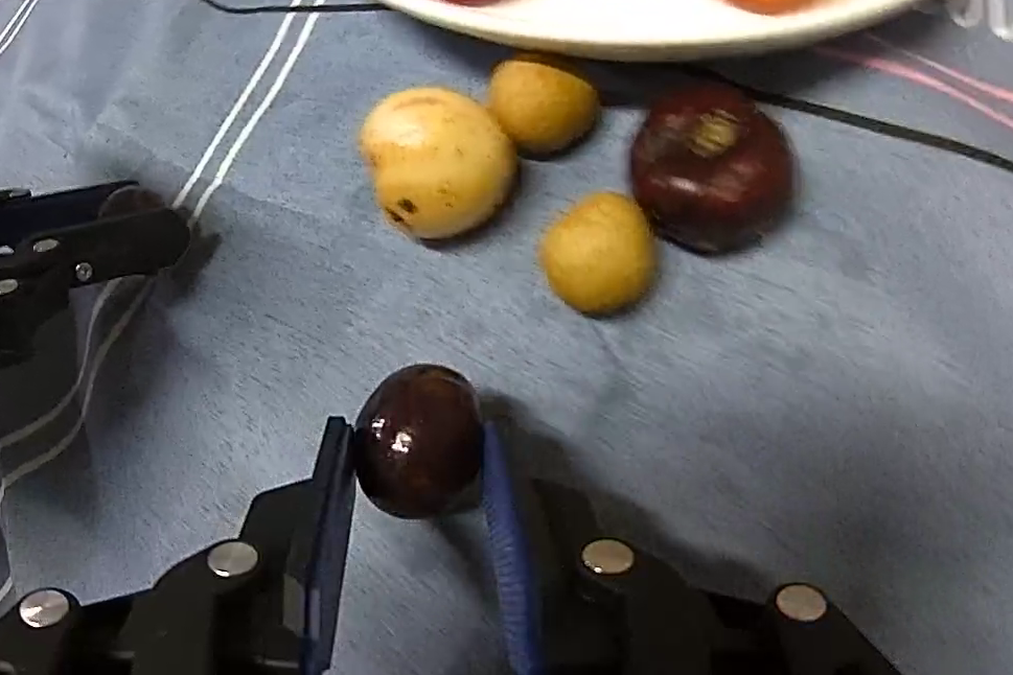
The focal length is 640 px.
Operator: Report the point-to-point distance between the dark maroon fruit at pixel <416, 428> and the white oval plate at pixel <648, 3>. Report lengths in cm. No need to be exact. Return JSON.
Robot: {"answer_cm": 14}
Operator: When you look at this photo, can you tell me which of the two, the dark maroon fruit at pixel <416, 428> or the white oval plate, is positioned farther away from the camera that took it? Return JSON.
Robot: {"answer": "white oval plate"}
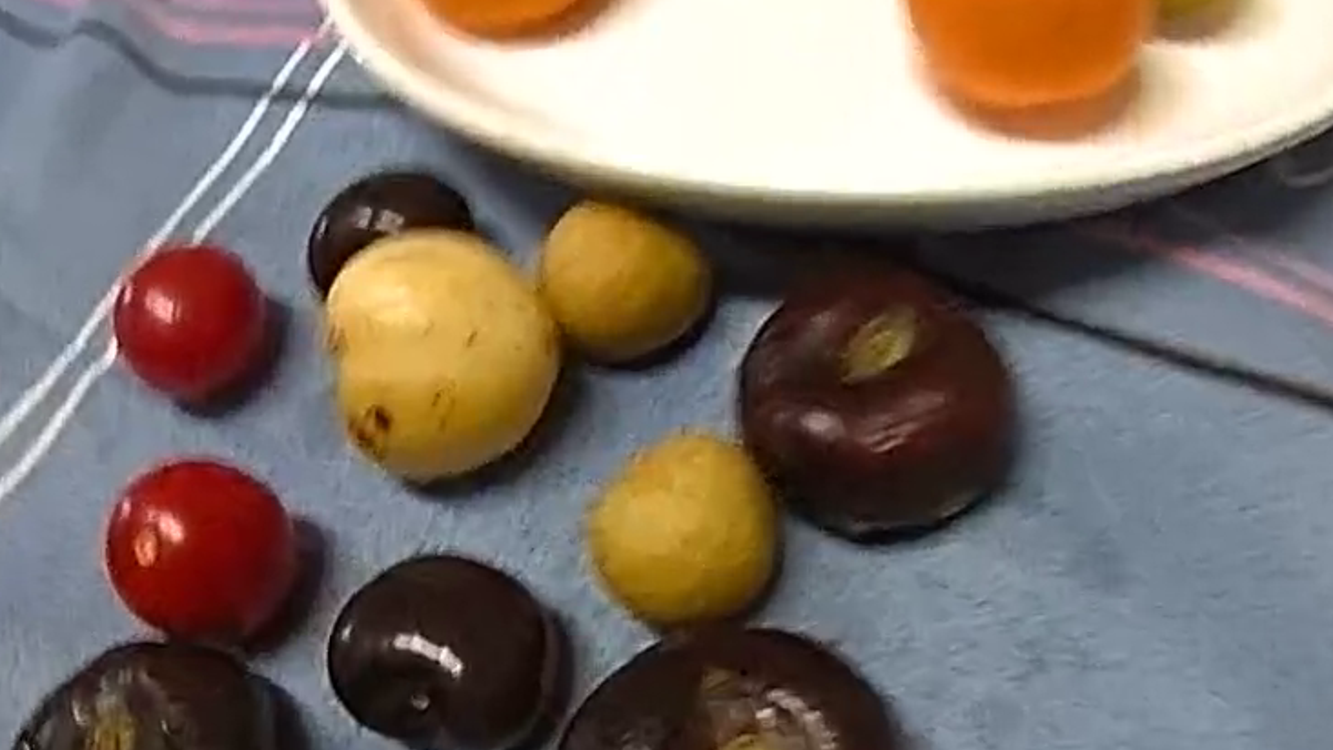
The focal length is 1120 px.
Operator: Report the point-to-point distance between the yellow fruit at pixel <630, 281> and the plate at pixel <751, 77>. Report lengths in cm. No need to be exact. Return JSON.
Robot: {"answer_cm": 7}
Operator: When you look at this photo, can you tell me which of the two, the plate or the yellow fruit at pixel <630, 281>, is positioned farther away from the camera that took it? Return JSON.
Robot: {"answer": "plate"}
